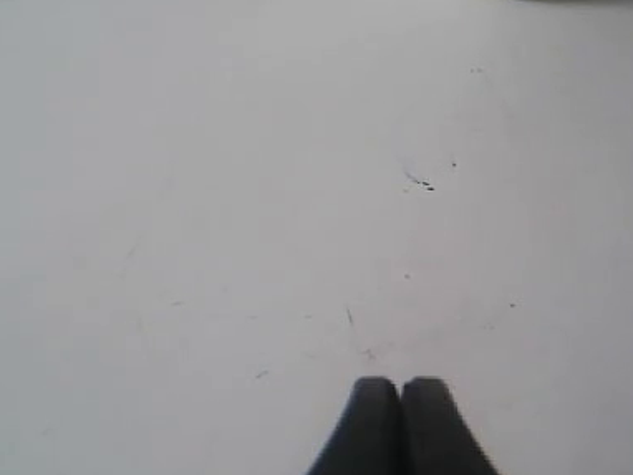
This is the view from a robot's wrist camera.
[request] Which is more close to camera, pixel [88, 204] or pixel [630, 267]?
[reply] pixel [630, 267]
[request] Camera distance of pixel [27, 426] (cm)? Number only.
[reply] 26.9
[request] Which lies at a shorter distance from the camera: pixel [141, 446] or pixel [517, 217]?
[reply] pixel [141, 446]
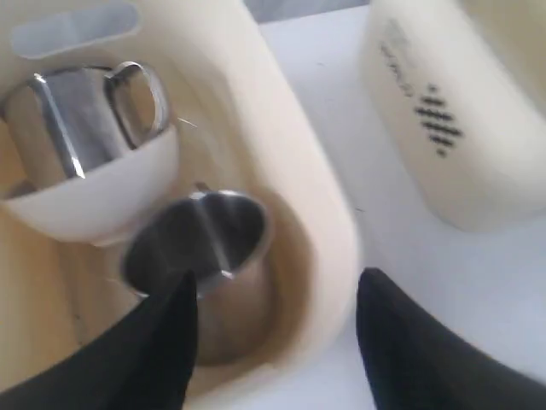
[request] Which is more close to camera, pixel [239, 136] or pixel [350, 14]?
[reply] pixel [239, 136]
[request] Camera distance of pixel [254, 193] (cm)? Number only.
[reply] 30.3
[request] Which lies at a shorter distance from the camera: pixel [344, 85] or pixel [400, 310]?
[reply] pixel [400, 310]
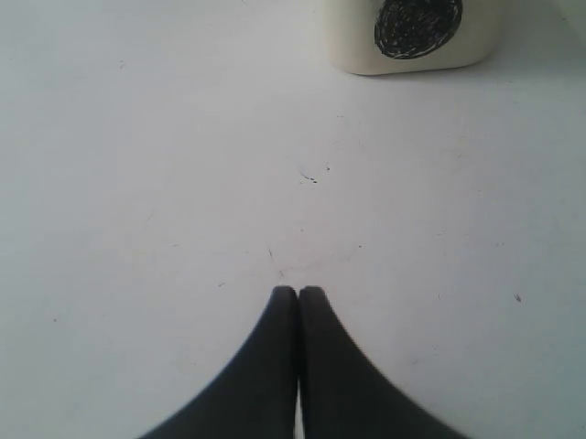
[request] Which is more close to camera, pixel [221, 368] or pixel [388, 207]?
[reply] pixel [221, 368]
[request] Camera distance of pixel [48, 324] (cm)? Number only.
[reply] 25.6
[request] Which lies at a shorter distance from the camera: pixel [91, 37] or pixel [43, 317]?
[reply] pixel [43, 317]
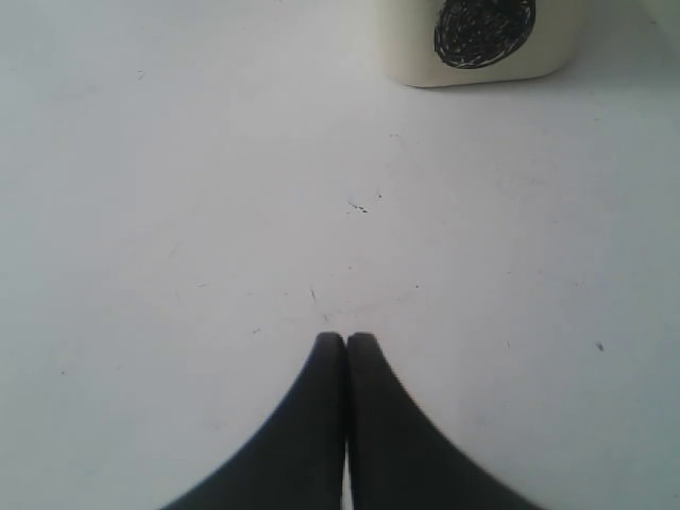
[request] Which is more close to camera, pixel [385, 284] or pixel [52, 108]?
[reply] pixel [385, 284]
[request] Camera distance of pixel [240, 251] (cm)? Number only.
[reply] 30.6
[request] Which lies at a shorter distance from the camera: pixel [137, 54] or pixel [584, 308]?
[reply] pixel [584, 308]
